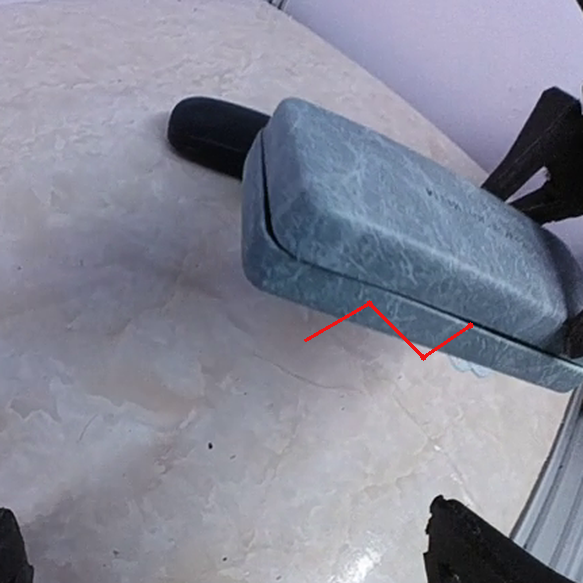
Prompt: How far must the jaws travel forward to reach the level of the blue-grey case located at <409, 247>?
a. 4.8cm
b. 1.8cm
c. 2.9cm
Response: a

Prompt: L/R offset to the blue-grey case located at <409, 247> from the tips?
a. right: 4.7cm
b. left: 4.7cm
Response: a

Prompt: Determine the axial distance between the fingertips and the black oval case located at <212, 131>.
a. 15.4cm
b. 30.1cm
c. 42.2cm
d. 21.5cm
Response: b

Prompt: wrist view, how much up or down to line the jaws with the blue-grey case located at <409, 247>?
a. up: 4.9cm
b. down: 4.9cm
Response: a

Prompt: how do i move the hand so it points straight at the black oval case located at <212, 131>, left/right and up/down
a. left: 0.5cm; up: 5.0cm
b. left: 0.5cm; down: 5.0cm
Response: a

